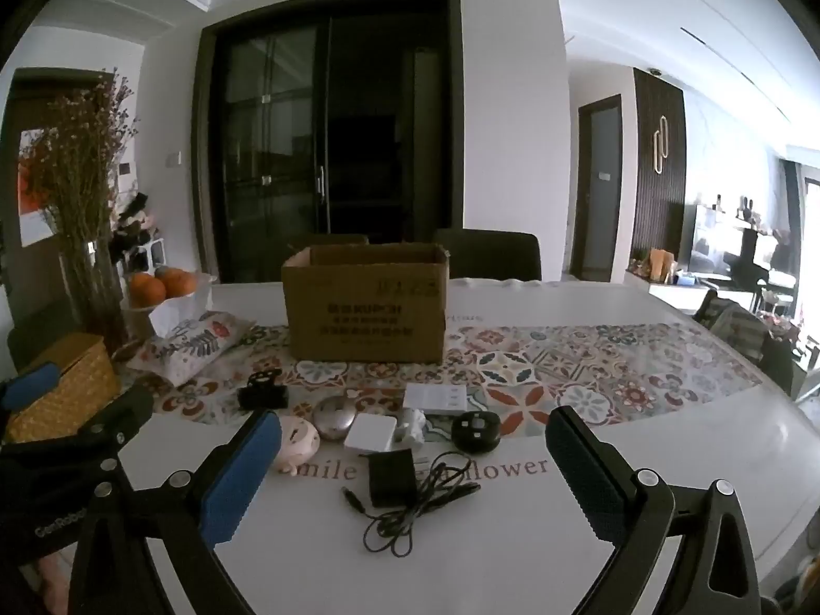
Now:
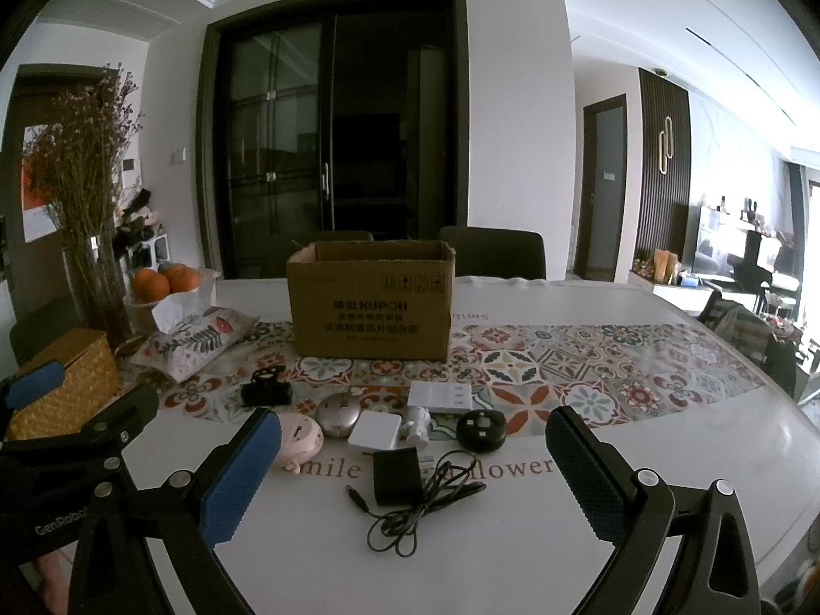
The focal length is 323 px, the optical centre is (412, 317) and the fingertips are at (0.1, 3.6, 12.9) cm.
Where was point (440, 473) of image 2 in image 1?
[435, 474]
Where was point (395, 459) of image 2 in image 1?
[390, 460]
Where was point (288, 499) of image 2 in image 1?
[285, 501]
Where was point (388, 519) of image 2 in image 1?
[383, 519]
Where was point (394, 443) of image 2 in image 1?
[390, 445]
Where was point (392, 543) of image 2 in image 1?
[388, 543]
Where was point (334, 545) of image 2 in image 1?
[331, 545]
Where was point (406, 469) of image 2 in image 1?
[401, 471]
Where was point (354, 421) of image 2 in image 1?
[350, 423]
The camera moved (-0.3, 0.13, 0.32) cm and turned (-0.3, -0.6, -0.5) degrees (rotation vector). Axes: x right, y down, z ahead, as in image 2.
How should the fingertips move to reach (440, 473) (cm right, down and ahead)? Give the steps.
In image 1: (435, 474)
Lens distortion: small
Corrected for the turn = (435, 474) rotated by (0.3, 0.6, 0.5) degrees = (437, 472)
Shift in x = 437 - 440 = -3 px, too small to triangulate
Depth by eye ~ 25.6 cm
Right of the camera ~ 2.4 cm
Down from the camera ~ 13.6 cm
Offset = (right, down, depth) - fingertips = (2.4, 13.6, 25.6) - (0.1, 3.6, 12.9) = (2.3, 10.0, 12.7) cm
Between the fingers? no
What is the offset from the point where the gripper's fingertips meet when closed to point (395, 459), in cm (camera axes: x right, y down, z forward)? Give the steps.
In image 1: (390, 460)
Lens distortion: small
Corrected for the turn = (390, 460) rotated by (0.3, 0.6, 0.5) degrees = (392, 458)
Shift in x = 392 - 395 = -3 px, too small to triangulate
Depth by eye ~ 26.8 cm
Right of the camera ~ -1.5 cm
Down from the camera ~ 12.6 cm
Offset = (right, down, depth) - fingertips = (-1.5, 12.6, 26.8) - (0.1, 3.6, 12.9) = (-1.6, 9.0, 13.9) cm
Between the fingers? no
